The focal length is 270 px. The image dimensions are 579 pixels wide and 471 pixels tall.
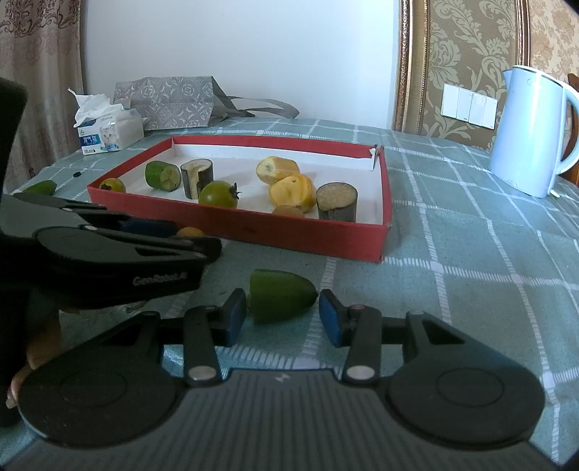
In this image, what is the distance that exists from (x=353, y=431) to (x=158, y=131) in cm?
68.4

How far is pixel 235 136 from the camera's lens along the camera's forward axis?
0.380m

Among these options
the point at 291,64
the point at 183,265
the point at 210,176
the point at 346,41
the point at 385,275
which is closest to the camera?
the point at 183,265

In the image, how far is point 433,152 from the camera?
0.459 meters

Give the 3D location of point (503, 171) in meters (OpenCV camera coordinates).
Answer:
(0.419, -0.109, 0.371)

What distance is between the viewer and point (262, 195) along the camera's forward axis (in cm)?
29.4

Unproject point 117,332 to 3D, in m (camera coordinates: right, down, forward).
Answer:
(-0.051, 0.032, 0.070)

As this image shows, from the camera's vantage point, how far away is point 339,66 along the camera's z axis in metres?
0.674

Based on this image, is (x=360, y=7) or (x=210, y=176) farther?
(x=360, y=7)

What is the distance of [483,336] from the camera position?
0.137m

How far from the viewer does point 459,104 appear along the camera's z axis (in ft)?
1.824

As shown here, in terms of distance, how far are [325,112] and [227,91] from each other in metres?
0.327

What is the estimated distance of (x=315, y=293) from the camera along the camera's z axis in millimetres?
152

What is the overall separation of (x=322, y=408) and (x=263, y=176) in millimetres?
252

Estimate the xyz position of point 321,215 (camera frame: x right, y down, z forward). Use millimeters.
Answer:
(35, -13, 230)

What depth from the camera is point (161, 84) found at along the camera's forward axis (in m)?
0.523

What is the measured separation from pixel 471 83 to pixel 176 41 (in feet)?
3.094

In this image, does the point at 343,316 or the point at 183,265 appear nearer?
the point at 343,316

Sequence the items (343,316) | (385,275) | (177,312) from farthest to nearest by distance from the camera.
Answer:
(385,275) > (177,312) > (343,316)

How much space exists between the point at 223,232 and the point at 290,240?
59mm

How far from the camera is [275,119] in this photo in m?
0.619

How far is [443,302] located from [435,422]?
16.0 centimetres

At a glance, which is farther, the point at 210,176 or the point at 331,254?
the point at 210,176
